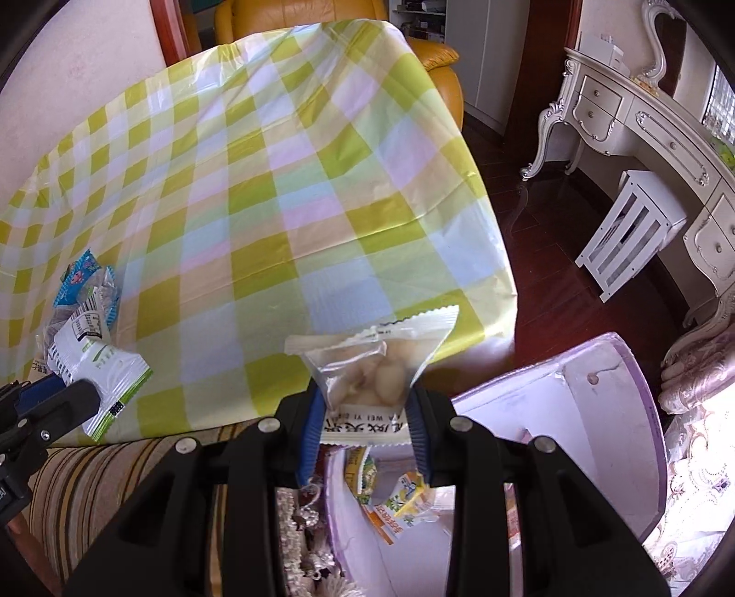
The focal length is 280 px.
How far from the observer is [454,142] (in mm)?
203

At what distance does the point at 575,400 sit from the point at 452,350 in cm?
24.3

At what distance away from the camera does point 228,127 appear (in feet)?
1.138

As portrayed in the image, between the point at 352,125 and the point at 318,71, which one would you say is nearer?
the point at 352,125

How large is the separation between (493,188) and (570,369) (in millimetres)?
1153

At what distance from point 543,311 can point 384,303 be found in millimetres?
896

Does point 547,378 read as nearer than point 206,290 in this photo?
No

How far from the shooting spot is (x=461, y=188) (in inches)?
8.24

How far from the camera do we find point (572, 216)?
1.107 meters

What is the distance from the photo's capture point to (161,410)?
165mm

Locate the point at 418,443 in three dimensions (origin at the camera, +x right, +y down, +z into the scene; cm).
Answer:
(1.7, 4.5, 8.2)

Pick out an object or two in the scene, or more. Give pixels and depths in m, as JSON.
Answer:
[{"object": "lilac box", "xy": [597, 391], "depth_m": 0.242}]

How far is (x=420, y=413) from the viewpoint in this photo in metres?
0.085

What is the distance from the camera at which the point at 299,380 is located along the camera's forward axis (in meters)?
0.177

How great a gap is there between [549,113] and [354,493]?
1.462m

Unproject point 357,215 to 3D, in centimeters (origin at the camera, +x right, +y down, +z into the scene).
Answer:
(-0.8, -7.9, 24.8)

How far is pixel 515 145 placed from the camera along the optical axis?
1.261 meters

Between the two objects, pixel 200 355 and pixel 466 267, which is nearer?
pixel 200 355
